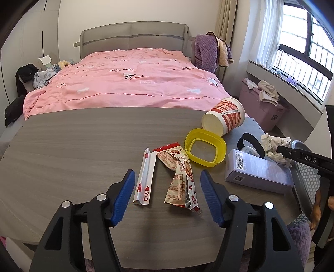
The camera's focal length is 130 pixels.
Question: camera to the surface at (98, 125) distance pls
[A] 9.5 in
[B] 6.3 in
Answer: A

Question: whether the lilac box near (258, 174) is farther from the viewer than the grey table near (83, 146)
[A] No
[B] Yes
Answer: A

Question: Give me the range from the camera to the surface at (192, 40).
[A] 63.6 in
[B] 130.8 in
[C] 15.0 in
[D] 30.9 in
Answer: A

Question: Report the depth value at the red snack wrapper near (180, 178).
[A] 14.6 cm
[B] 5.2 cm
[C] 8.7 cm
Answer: A

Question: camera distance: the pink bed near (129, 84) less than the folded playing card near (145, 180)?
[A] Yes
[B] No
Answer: B

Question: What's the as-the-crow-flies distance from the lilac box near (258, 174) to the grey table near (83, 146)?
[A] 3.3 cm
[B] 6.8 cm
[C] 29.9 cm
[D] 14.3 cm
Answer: C

